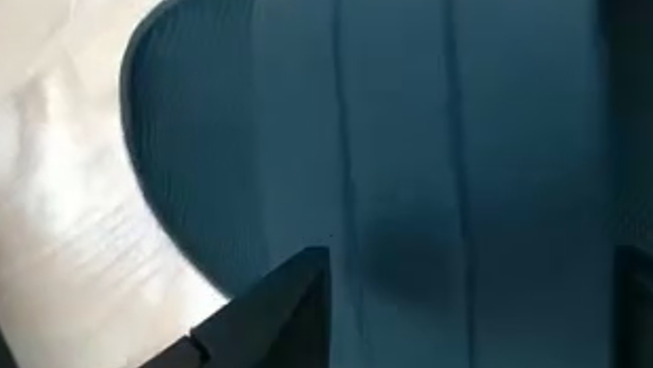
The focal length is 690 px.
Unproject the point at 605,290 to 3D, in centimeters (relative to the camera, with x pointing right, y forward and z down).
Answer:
(4.1, 9.7, 1.6)

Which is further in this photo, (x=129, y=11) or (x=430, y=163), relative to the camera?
(x=129, y=11)

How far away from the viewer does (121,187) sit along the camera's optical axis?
0.711ft

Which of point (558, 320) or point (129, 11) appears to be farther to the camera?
point (129, 11)

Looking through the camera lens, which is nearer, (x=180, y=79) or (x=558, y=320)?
(x=558, y=320)

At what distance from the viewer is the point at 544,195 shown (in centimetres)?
10.1

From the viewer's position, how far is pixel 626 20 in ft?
0.423

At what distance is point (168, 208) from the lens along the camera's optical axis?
19.3 cm

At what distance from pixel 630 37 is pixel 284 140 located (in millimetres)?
72

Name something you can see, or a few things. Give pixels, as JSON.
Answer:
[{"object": "black slide", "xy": [609, 166]}]

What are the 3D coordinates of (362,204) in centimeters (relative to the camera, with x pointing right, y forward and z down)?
(0.7, 12.5, 0.4)

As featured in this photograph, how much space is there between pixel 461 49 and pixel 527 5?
0.012 meters

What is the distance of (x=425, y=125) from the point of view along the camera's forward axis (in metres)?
0.112

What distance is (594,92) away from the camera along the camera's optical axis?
0.094 meters

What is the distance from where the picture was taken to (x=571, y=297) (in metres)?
0.101

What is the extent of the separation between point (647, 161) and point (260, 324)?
0.092 metres

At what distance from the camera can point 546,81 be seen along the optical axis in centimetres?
9.8

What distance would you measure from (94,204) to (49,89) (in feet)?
0.126
